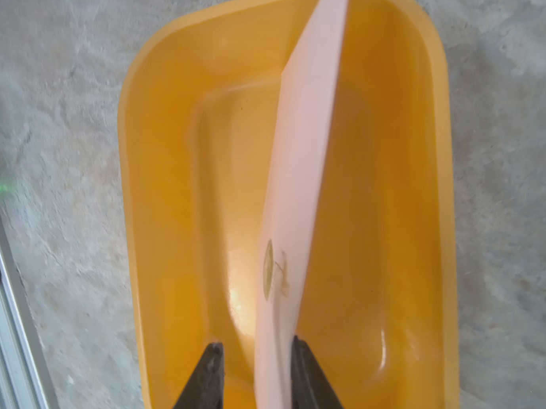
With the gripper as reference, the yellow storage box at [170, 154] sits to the left.
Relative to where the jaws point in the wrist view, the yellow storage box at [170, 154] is 1.1 in up.
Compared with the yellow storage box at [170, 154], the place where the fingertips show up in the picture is lower.
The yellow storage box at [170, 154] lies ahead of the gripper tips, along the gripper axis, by 5.0 in.
